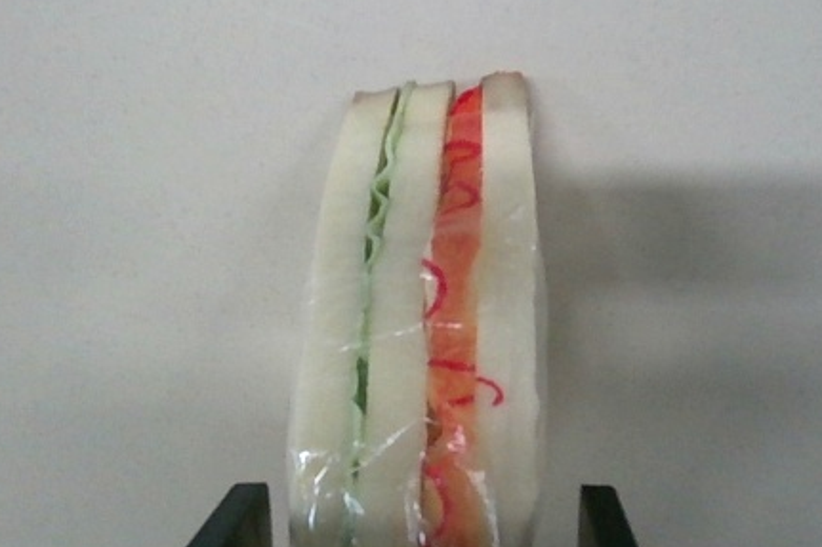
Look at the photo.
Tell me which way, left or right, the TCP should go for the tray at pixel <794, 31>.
right

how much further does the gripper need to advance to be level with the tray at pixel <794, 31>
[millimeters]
41

